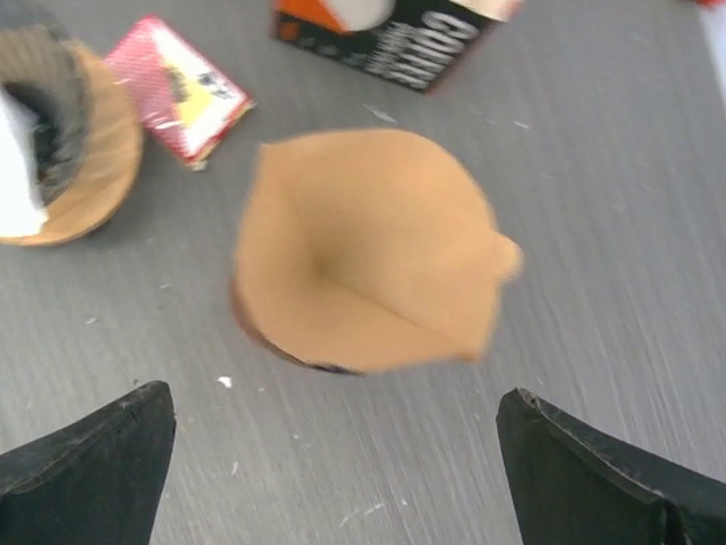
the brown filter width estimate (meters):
0.117
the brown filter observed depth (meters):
0.255
